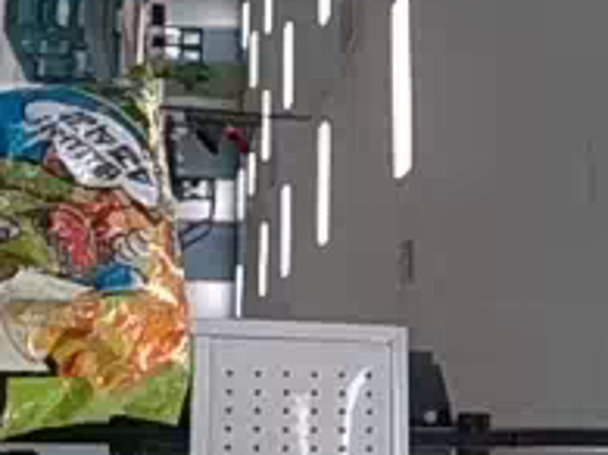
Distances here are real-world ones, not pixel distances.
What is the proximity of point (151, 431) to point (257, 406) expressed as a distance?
914mm

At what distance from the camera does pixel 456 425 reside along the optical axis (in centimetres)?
153.8

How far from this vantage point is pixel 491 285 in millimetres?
3272

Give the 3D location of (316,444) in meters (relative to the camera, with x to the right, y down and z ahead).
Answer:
(0.010, 0.190, 0.586)

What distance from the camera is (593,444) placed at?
1571 millimetres

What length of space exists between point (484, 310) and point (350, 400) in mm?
2824

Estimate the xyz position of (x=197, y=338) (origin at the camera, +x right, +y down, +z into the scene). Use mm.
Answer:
(-94, 97, 584)

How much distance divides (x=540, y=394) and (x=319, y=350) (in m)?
2.441

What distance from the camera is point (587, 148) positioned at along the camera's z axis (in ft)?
8.597

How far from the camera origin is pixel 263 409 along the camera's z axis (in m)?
0.583

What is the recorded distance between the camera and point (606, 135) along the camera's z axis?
2.520 meters

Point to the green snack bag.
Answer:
(79, 253)

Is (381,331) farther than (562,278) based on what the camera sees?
No

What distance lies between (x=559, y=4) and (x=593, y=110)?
1.767ft

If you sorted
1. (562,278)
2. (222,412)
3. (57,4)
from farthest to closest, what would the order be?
(562,278) > (57,4) > (222,412)

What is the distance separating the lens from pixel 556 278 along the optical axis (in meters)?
2.760

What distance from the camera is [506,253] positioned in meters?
3.146

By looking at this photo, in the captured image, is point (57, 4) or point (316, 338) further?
point (57, 4)
